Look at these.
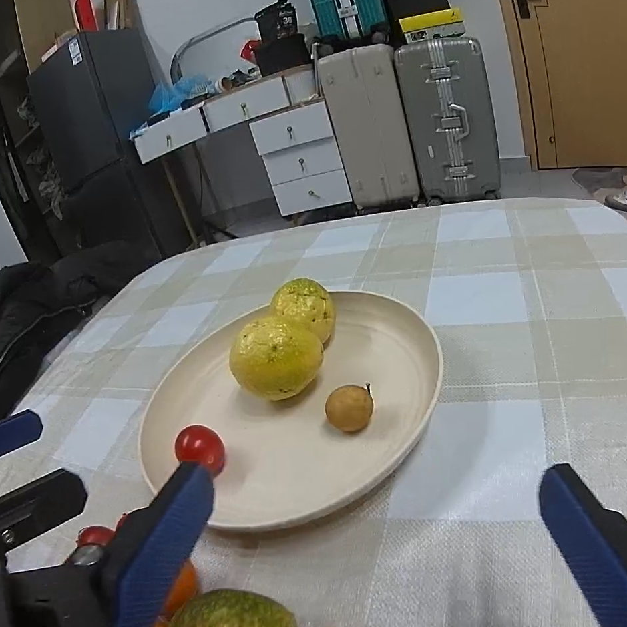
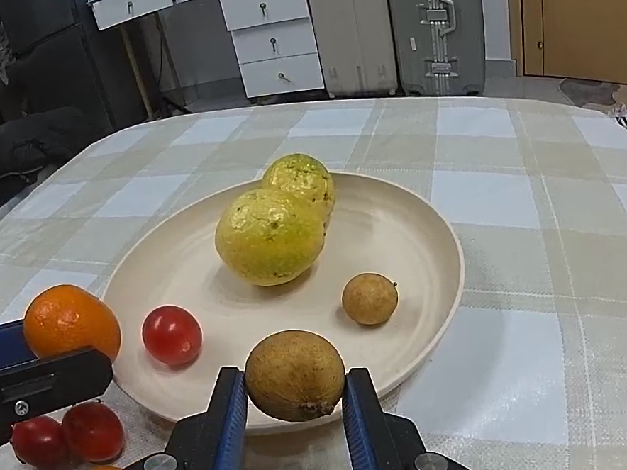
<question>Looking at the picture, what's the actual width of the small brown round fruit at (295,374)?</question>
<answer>1.1 inches.</answer>
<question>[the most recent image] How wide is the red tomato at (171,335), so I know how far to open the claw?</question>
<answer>1.2 inches.</answer>
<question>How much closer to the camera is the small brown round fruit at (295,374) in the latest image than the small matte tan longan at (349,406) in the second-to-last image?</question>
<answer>4.2 inches.</answer>
